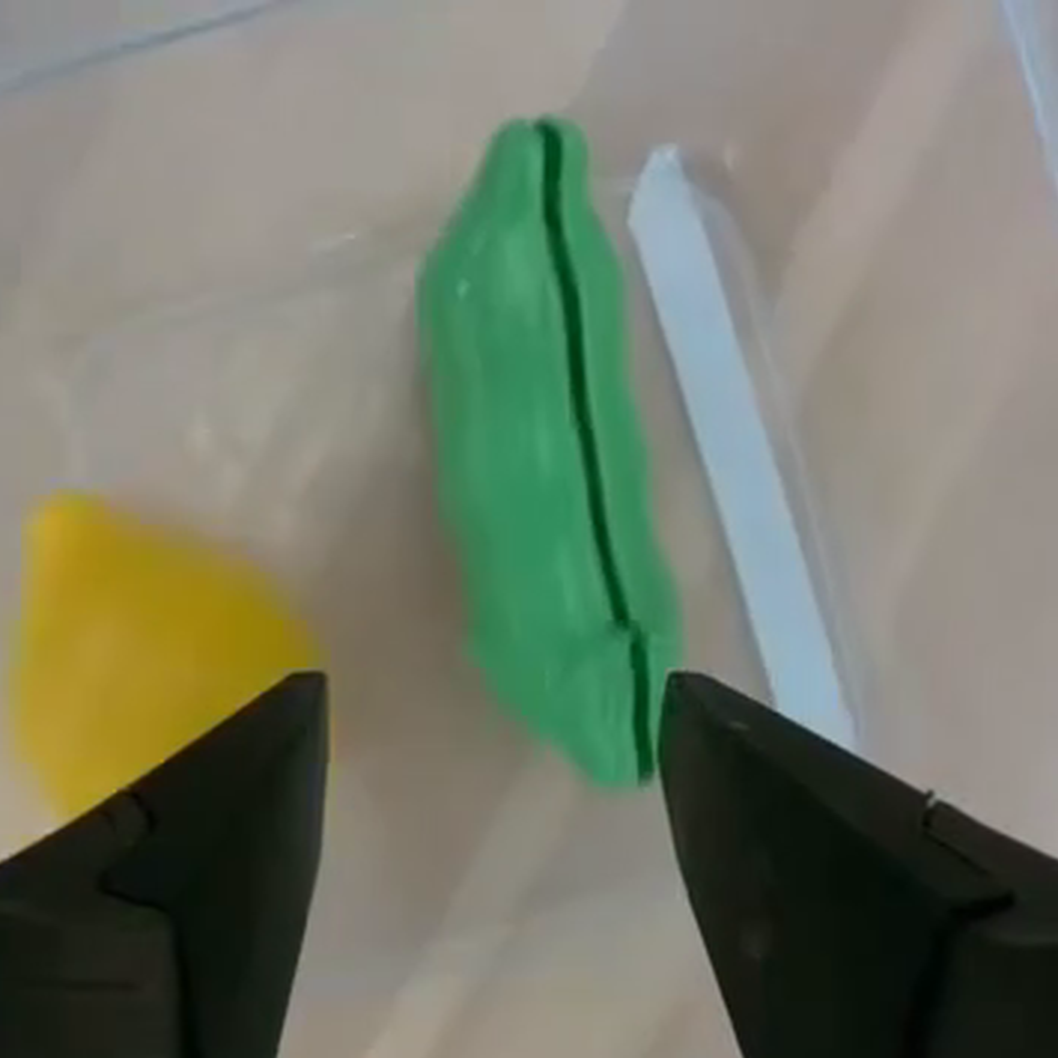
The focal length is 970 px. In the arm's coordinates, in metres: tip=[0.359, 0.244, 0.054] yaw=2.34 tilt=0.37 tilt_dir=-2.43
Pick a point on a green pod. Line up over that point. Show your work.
Green pod: pixel (517, 284)
Where the gripper would land: (475, 679)
Offset right in the image ≈ 0.005 m
Offset up in the image ≈ 0.056 m
Image right, in the arm's axes = (cos(yaw), sin(yaw)) = (cos(2.34), sin(2.34)) = (-0.696, 0.718)
Image up, in the arm's axes = (-sin(yaw), cos(yaw)) = (-0.718, -0.696)
Move = offset right · image right + offset up · image up = 0.005 · (-0.696, 0.718) + 0.056 · (-0.718, -0.696) = (-0.044, -0.035) m
New position = tip + move = (0.359, 0.244) + (-0.044, -0.035) = (0.315, 0.209) m
Distance to move = √((-0.044)² + (-0.035)²) = 0.056 m
Lined up before moving (within 0.02 m)? 0.056 ≥ 0.02, so no
